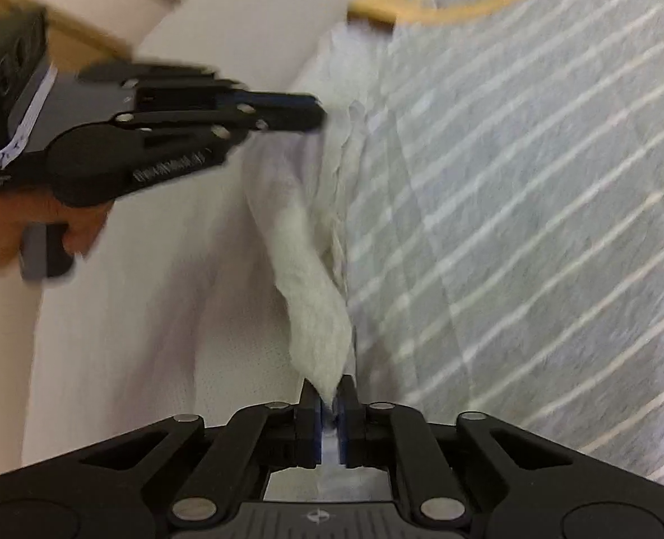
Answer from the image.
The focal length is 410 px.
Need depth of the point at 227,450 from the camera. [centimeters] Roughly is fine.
About 7 cm.
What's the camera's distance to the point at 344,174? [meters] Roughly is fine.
About 0.19 m.
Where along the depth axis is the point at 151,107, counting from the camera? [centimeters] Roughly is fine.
About 18 cm.
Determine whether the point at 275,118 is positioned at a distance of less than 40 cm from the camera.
Yes.
